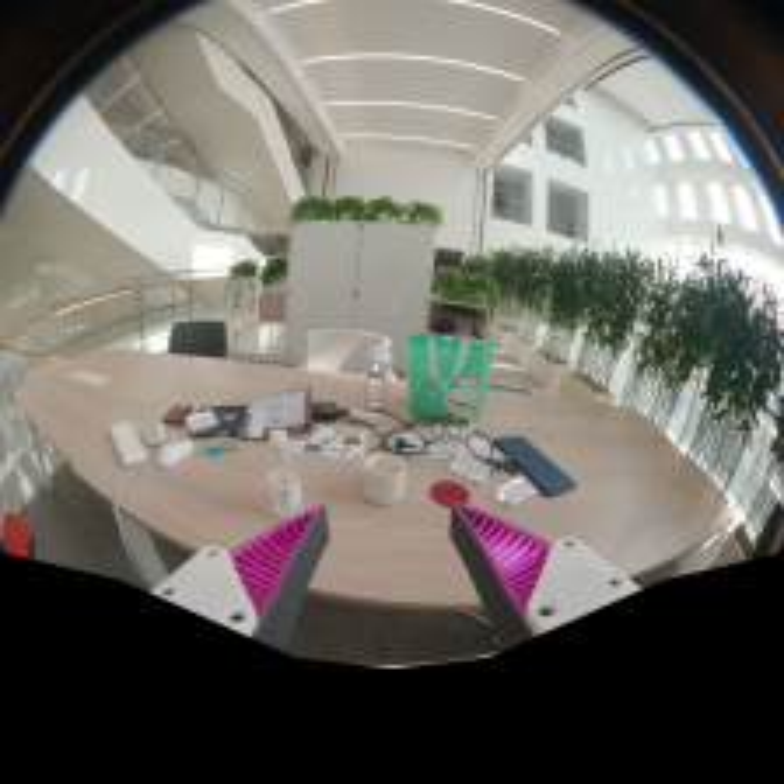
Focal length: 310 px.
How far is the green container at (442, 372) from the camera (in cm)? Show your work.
Physical span ~ 24.2 cm
Edge pixels: (407, 373), (484, 381)
Span in the image = sqrt((484 - 407)**2 + (381 - 373)**2) = 77 px
Distance = focal length * physical span / span in the image = 310 * 24.2 / 77 = 97.4 cm
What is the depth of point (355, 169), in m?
6.197
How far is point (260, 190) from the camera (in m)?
4.846
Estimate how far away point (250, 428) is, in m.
0.778
